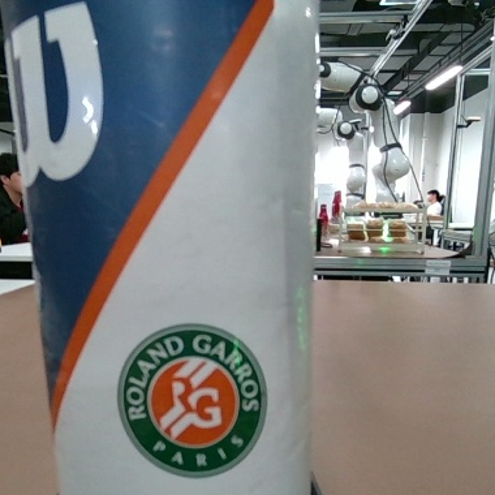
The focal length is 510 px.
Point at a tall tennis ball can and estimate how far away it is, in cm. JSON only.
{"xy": [177, 300], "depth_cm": 10.1}
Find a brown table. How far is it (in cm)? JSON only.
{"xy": [483, 405], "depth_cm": 41.8}
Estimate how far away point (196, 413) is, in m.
0.11
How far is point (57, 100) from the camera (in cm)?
9.5
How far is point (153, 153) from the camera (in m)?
0.09
